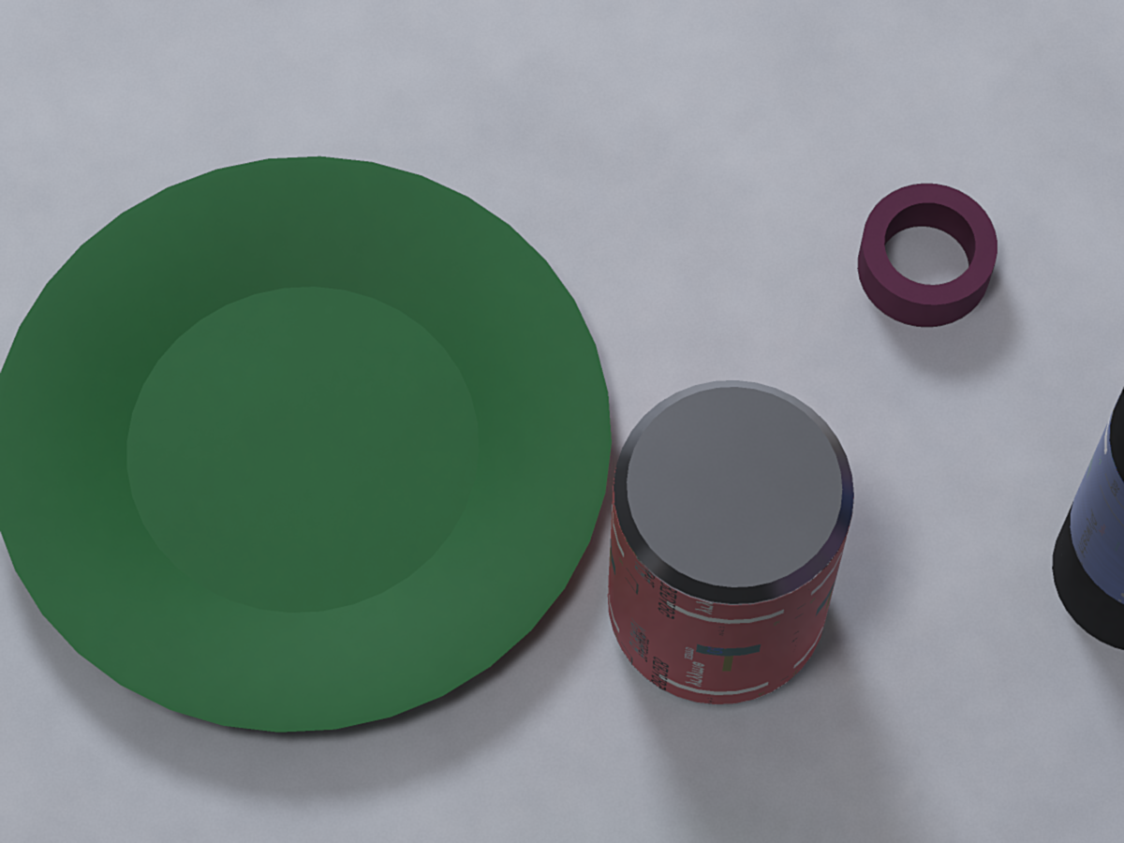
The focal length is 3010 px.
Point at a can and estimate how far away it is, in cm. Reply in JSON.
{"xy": [726, 539], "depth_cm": 91.4}
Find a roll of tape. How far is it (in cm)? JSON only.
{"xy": [944, 217], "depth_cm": 106.8}
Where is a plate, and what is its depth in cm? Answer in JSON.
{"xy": [301, 444], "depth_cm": 104.0}
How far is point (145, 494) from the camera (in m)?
1.03
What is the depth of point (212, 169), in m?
1.09
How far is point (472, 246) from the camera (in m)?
1.06
